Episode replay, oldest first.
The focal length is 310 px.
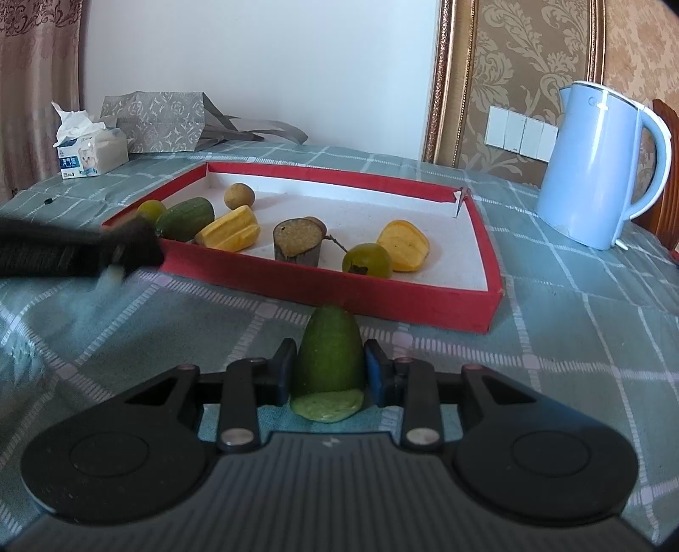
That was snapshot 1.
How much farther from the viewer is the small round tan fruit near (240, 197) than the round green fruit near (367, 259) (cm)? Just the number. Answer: 9.5
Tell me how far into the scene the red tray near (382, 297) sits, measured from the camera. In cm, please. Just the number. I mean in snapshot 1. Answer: 18.9
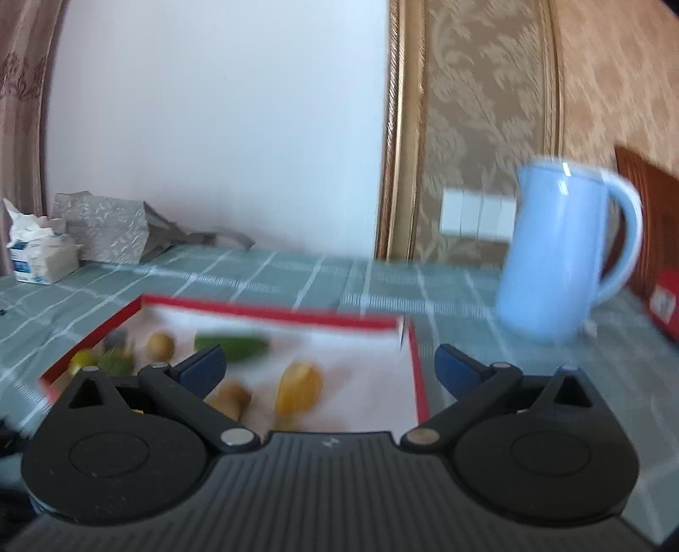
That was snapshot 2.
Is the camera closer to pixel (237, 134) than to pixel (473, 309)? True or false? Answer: false
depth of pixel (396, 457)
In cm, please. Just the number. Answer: 5.1
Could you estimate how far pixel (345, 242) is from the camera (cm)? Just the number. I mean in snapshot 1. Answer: 27.7
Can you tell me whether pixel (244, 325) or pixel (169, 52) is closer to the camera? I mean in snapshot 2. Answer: pixel (244, 325)
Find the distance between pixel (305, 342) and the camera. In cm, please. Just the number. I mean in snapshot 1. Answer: 13.7
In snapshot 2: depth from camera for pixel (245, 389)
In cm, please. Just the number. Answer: 23.2
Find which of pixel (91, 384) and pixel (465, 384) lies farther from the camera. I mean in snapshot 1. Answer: pixel (91, 384)
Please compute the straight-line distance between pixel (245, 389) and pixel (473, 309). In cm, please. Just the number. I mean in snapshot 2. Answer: 33.9
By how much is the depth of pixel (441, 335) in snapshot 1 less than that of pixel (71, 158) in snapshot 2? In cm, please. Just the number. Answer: 59.3
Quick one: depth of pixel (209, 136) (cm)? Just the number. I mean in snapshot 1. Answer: 55.2
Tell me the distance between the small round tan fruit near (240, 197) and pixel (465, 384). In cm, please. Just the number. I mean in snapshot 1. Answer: 27.6
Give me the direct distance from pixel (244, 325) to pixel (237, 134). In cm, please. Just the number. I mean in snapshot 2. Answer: 56.1
